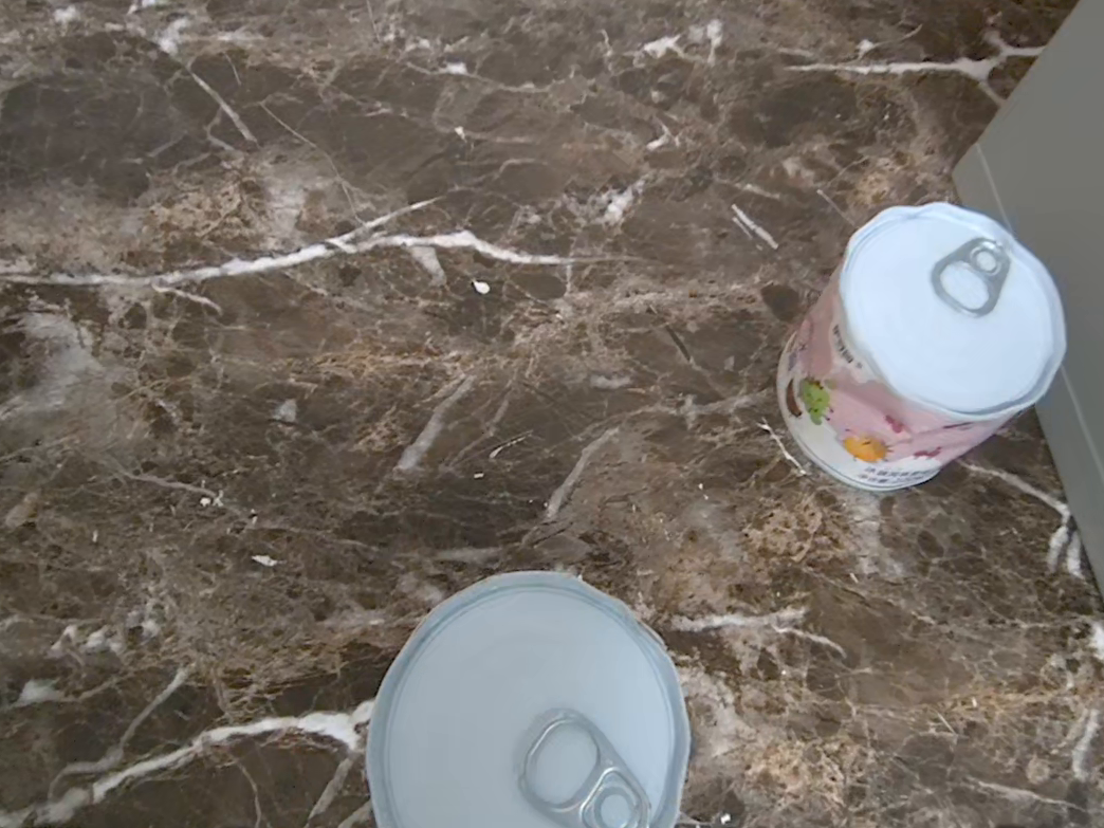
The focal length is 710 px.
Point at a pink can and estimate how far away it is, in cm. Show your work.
Position in the image: (928, 346)
Edges: (837, 272), (995, 430)
Apparent size = sqrt((995 - 837)^2 + (430 - 272)^2) = 223 px
Actual size ≈ 6.6 cm
Depth = focal length * actual size / apparent size = 710 * 6.6 / 223 = 21.0 cm
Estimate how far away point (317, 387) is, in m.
0.254
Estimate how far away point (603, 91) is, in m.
0.319
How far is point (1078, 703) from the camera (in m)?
0.251
